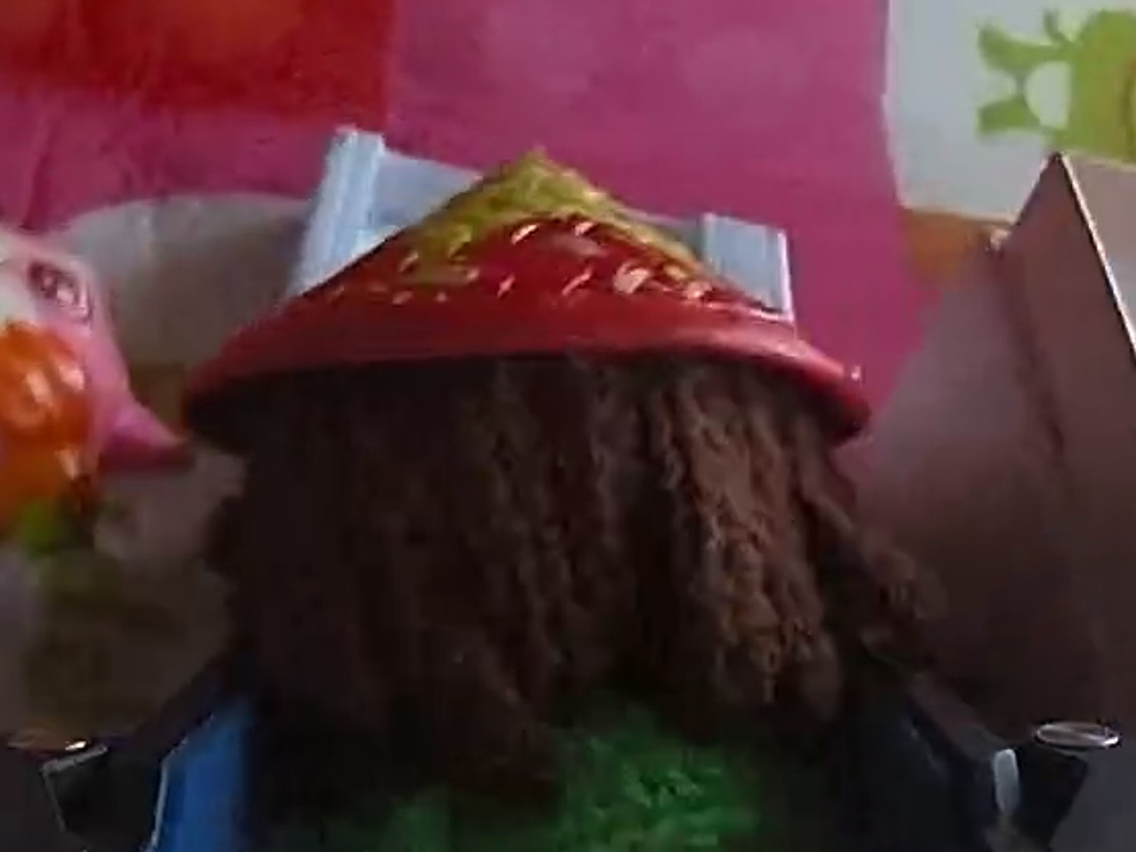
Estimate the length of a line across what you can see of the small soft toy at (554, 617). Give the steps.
Physical size: about 6.0 cm
Opposite edges: (231, 629), (912, 605)
Size in pixels = sqrt((912 - 231)^2 + (629 - 605)^2) = 681 px
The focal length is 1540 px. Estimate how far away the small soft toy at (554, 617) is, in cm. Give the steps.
Distance from the camera = focal length * physical size / size in pixels = 1540 * 6.0 / 681 = 13.6 cm
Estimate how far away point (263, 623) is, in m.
0.132
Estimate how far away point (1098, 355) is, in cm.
16.6
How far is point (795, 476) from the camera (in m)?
0.138
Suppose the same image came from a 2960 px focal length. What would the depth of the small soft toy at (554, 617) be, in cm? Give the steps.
Distance from the camera = focal length * physical size / size in pixels = 2960 * 6.0 / 681 = 26.1 cm
